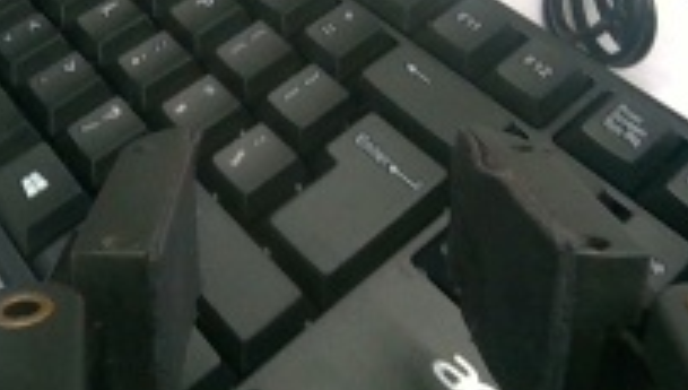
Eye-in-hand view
Estimate the distance from the camera to the Enter key seen at (374, 191). Answer in millimeters.
=> 147 mm
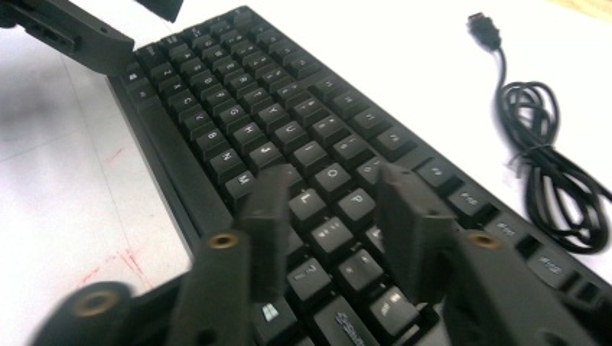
Estimate the distance from the camera to the spot at (487, 186). Answer in millimeters.
=> 173 mm
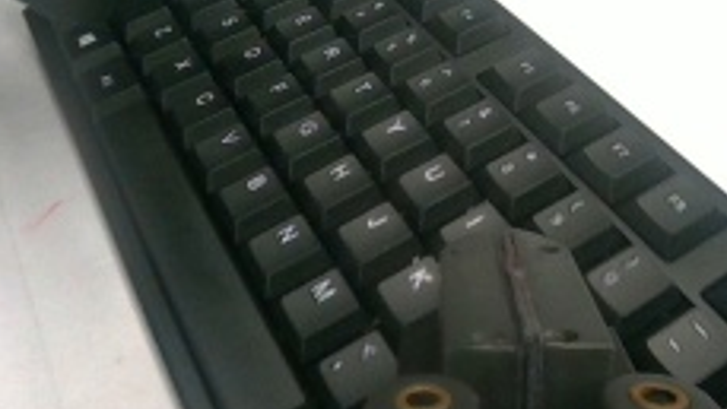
Estimate the distance from the camera to the spot at (296, 229). Answer in millimeters.
=> 164 mm
